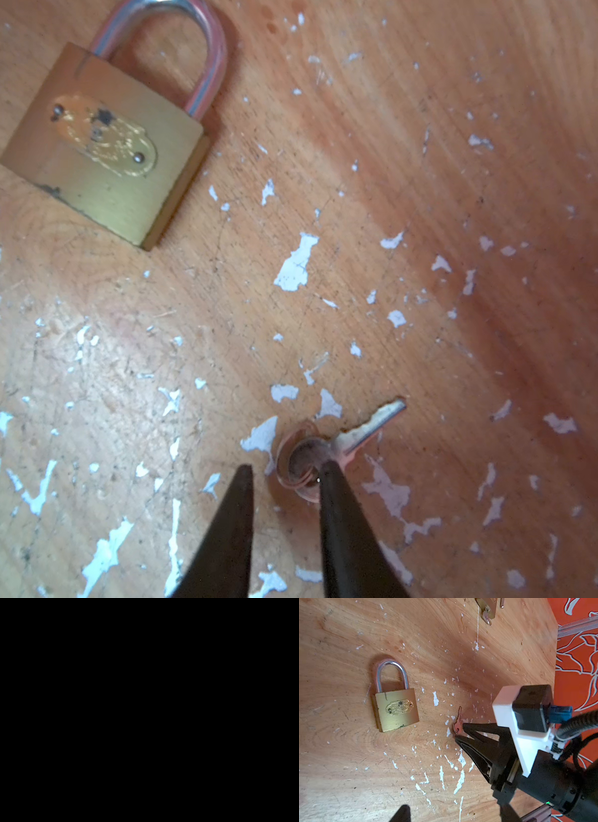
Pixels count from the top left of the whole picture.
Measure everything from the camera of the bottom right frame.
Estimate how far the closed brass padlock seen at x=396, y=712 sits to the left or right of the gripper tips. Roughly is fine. left 6 cm
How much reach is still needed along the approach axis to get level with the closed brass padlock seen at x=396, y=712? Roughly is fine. roughly 11 cm
